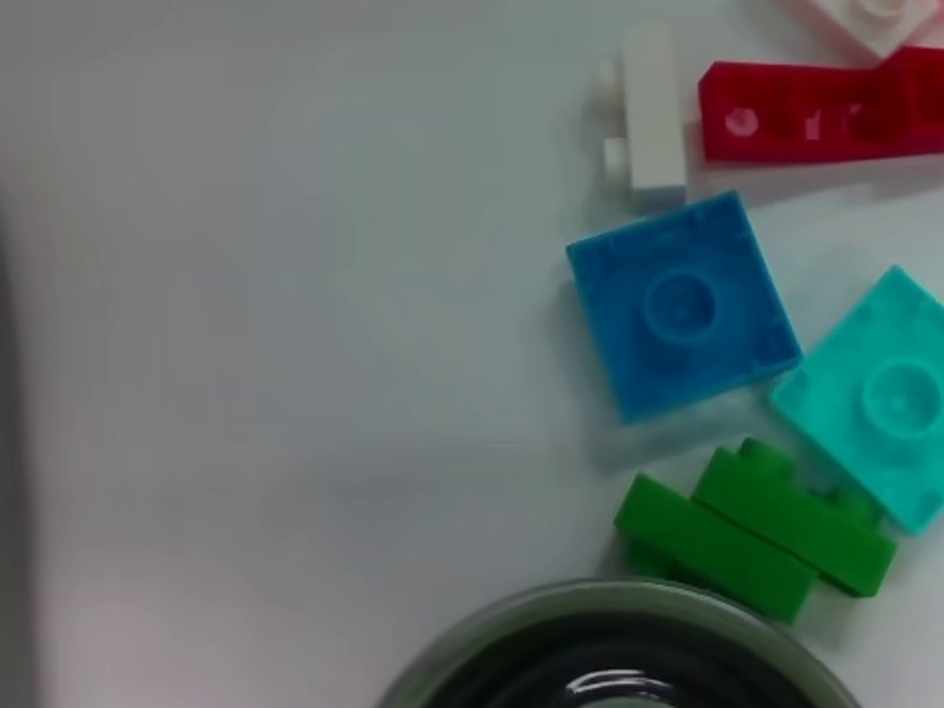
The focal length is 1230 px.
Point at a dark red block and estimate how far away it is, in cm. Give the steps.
Position in the image: (924, 102)
Opposite edges: (842, 69), (850, 161)
Apparent span = sqrt((850 - 842)**2 + (161 - 69)**2) = 92 px
Real span ~ 1.7 cm
Depth = focal length * real span / apparent span = 1230 * 1.7 / 92 = 22.7 cm
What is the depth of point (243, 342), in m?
0.221
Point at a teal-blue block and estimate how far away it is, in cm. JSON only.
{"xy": [906, 399], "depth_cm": 20.2}
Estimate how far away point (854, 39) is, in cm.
22.2
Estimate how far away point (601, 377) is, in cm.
21.6
